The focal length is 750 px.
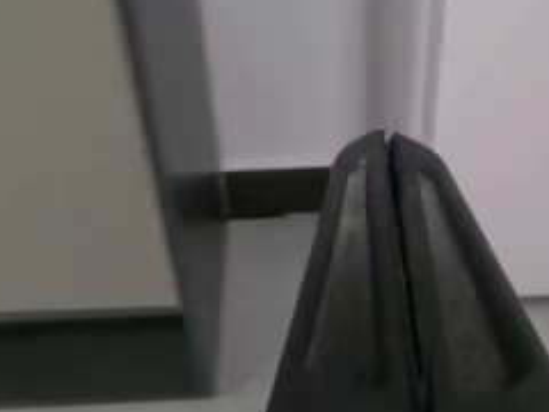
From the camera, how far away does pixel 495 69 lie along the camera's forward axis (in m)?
0.452

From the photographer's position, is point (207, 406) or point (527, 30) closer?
point (527, 30)

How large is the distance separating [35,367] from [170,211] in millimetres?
273

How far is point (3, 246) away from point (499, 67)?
37.2 centimetres

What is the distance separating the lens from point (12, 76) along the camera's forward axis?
46.6cm

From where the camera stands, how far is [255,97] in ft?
2.557

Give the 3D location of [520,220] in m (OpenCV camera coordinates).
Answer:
(0.181, 0.011, 0.537)

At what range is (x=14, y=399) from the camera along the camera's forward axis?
699 mm

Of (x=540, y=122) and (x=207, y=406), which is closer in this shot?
(x=540, y=122)

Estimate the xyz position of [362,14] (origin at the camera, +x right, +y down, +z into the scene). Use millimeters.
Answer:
(86, -183, 710)

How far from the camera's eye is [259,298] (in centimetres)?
77.7

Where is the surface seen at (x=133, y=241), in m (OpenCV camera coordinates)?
(-0.101, 0.026, 0.557)

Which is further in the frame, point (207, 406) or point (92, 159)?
point (207, 406)

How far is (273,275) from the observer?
2.623 feet

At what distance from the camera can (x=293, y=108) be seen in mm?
786

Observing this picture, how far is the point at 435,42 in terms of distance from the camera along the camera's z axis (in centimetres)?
44.1

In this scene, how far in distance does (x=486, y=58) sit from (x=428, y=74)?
3.6 centimetres

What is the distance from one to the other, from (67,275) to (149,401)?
17.8 centimetres

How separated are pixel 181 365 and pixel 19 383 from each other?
150 mm

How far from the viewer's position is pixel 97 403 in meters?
0.701
